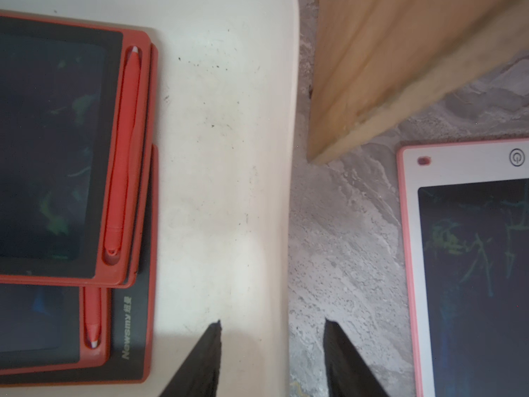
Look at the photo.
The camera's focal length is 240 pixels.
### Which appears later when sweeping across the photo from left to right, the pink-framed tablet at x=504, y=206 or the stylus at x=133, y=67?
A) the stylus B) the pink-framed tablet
B)

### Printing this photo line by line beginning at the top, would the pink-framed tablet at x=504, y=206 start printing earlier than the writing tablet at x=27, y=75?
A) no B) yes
A)

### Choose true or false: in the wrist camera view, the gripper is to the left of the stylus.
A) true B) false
B)

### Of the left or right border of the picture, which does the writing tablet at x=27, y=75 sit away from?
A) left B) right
B)

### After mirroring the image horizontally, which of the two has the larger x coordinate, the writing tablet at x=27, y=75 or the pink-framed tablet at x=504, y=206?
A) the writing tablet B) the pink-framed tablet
A)

